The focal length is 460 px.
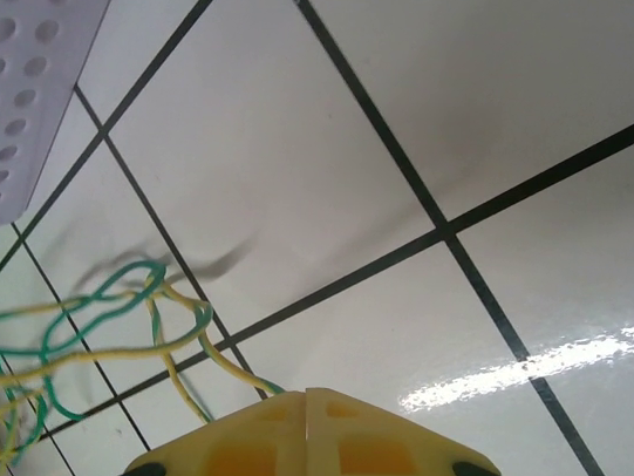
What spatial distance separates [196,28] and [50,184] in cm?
11.5

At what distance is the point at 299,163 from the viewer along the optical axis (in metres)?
0.147

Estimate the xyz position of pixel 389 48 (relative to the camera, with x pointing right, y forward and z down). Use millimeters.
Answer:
(19, 124, -50)

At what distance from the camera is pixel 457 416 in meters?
0.146

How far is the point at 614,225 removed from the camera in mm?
112

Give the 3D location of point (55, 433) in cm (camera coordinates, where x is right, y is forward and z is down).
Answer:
(-17.0, 28.9, 12.7)

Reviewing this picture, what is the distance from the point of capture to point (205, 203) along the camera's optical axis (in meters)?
0.170

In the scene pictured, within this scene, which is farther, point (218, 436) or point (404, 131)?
point (404, 131)

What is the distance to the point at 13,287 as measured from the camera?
26.0cm

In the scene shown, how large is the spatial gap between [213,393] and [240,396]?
0.015 meters

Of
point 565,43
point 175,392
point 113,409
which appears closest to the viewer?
point 565,43

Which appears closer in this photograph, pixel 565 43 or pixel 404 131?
pixel 565 43

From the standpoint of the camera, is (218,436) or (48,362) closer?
(218,436)

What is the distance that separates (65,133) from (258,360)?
12.9 centimetres

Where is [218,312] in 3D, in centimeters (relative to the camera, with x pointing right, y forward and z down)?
(-4.0, 18.4, 3.0)

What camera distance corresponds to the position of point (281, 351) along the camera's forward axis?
17.4 centimetres

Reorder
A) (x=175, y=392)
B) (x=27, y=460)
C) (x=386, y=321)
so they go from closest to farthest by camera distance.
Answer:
(x=386, y=321) < (x=175, y=392) < (x=27, y=460)

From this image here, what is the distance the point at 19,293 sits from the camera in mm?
258

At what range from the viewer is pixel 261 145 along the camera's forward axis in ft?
0.497

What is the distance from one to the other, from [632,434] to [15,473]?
40.8 cm

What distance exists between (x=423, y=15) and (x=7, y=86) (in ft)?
0.455

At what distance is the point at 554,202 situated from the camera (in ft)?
0.381

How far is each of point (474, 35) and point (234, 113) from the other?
0.251 ft
